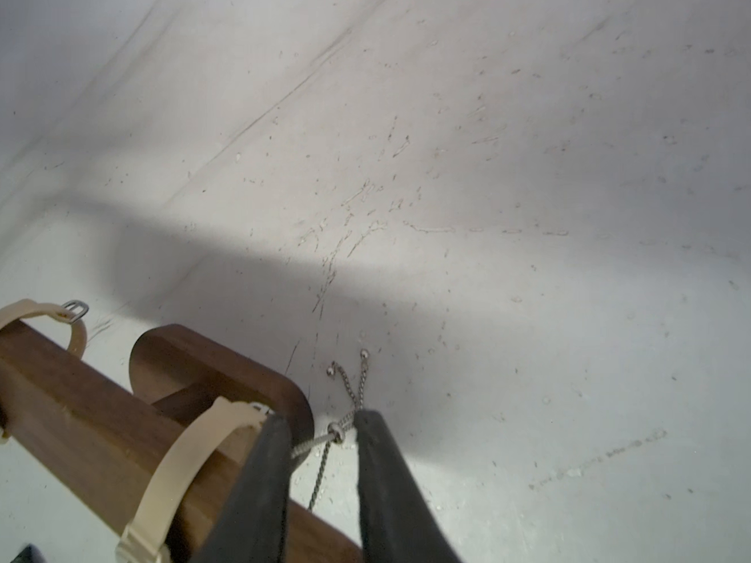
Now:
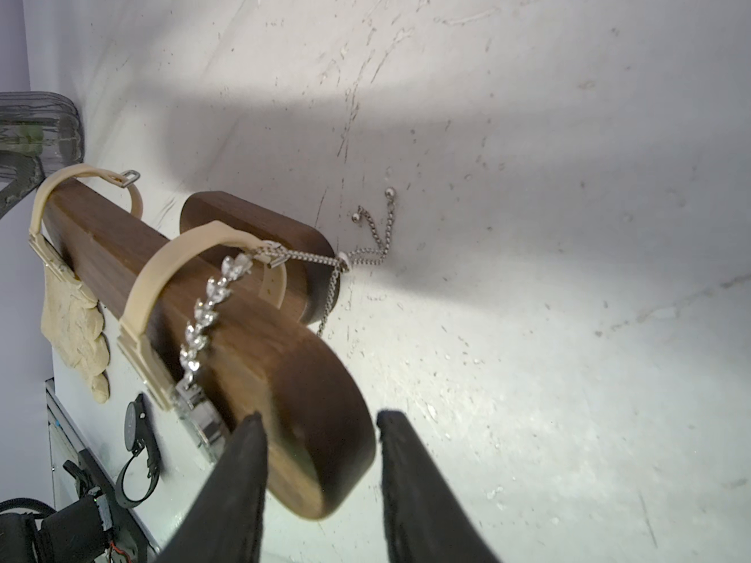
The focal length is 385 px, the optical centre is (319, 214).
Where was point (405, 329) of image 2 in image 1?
hidden
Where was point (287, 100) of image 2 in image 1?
[262, 251]
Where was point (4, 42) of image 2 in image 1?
out of view
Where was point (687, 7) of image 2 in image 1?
[576, 264]
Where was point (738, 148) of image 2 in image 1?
[609, 362]
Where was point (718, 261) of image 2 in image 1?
[604, 437]
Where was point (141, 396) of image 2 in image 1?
[29, 550]
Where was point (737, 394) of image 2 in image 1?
[621, 535]
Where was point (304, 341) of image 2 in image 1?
[345, 551]
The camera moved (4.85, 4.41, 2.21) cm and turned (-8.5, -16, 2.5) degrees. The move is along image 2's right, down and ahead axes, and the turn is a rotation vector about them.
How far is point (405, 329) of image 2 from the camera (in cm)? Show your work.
Same point in image 1: hidden, so can't triangulate
Depth: about 17.0 cm
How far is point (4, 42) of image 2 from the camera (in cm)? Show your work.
Same point in image 1: out of view, so can't triangulate
Depth: about 59.7 cm
